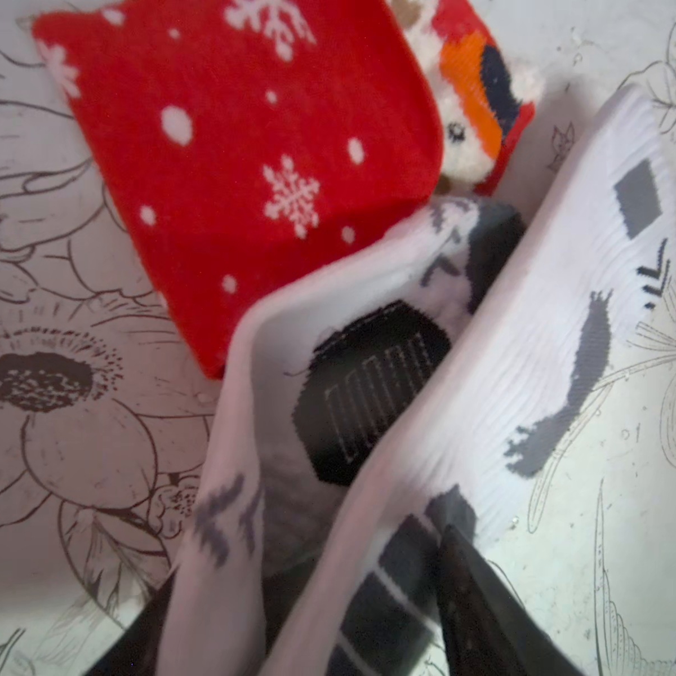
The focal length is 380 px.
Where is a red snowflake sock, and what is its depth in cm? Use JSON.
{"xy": [255, 114], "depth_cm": 8.8}
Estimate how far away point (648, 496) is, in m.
0.169
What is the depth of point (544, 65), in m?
0.135
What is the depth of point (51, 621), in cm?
10.3
